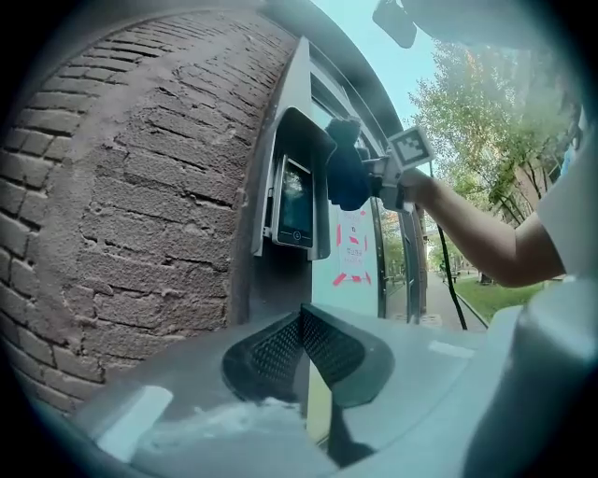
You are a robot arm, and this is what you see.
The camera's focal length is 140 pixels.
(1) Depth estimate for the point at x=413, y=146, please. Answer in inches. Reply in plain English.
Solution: Measured from the camera, the point at x=413, y=146 is 6.8 in away.
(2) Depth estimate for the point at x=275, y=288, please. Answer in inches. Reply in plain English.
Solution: Measured from the camera, the point at x=275, y=288 is 8.1 in away.
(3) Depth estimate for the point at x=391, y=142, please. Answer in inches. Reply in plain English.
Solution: Measured from the camera, the point at x=391, y=142 is 7.6 in away.
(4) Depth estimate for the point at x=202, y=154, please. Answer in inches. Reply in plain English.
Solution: Measured from the camera, the point at x=202, y=154 is 10.0 in away.
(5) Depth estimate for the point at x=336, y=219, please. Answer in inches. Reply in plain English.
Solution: Measured from the camera, the point at x=336, y=219 is 27.0 in away.
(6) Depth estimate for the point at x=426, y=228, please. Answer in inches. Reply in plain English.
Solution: Measured from the camera, the point at x=426, y=228 is 120.8 in away.
